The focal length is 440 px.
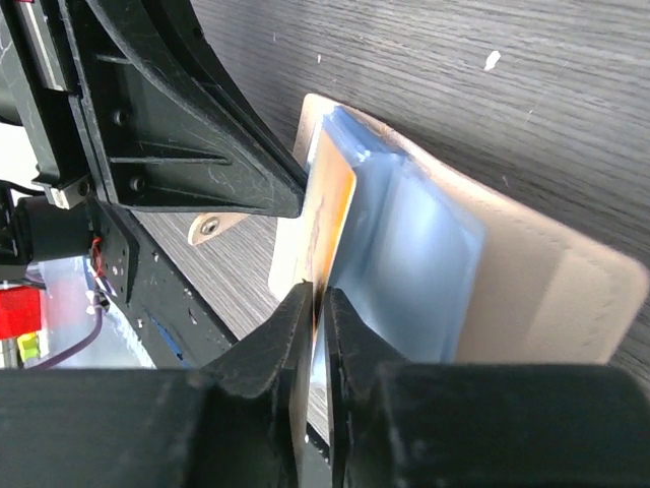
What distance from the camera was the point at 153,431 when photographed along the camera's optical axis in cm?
3.1

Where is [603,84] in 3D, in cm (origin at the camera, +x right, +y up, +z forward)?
(7.4, 4.2, 11.5)

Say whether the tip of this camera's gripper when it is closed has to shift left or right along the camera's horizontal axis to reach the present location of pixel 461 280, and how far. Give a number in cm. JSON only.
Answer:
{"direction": "right", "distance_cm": 4.4}

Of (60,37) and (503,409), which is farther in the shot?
(60,37)

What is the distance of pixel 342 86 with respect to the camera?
7.19 inches

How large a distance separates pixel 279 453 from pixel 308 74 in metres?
0.172

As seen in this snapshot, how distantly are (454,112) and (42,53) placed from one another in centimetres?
14.3

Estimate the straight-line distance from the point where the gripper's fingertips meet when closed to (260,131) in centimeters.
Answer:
7.5

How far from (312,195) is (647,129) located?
10.7 cm

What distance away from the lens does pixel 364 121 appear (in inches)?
6.67

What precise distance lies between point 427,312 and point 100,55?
5.62 inches

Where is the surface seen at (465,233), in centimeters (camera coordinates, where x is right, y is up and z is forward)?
(4.2, 0.3, 13.1)

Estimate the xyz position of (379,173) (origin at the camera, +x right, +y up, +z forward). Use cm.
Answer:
(1.8, 2.3, 14.2)

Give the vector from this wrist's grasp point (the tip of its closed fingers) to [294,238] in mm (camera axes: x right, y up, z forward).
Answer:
(-10, 20, 51)

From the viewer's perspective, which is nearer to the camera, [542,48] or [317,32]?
[542,48]

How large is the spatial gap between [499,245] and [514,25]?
0.065 meters

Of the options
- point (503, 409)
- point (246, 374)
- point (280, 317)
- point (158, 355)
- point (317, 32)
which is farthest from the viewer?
point (158, 355)

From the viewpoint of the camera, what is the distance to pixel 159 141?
0.587ft

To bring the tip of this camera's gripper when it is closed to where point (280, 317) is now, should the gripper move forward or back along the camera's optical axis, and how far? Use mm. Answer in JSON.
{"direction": "back", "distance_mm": 40}

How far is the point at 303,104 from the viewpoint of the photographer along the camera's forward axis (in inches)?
7.95

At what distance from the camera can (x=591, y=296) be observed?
0.114m

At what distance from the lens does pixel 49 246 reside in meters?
0.397

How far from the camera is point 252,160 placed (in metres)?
0.173

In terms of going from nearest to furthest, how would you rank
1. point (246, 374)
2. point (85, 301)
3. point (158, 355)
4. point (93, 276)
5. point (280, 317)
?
point (246, 374), point (280, 317), point (158, 355), point (93, 276), point (85, 301)

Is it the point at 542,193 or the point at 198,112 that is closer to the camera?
the point at 542,193

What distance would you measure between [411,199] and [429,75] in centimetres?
4.6

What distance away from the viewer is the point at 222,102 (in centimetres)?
17.9
